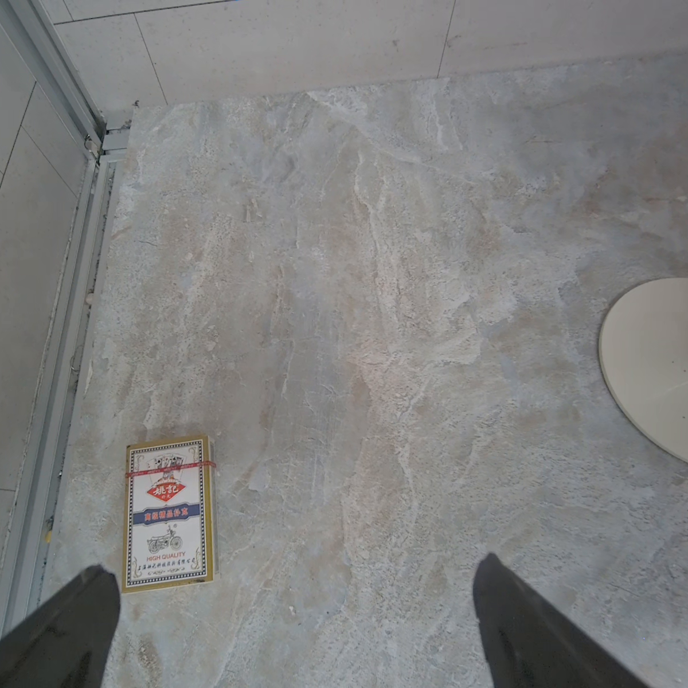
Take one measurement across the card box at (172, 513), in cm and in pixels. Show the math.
Real size ≈ 5.9 cm
Endpoints: (124, 515), (213, 512)
Apparent size = √((213 - 124)² + (515 - 512)²) = 89 px
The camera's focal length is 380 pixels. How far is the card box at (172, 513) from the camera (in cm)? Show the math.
Depth = focal length · real size / apparent size = 380 · 5.9 / 89 = 25.2 cm
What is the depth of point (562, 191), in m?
0.339
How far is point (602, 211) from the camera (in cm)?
32.9
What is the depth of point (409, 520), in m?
0.256
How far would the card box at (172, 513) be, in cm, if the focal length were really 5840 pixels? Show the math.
Depth = focal length · real size / apparent size = 5840 · 5.9 / 89 = 387.1 cm
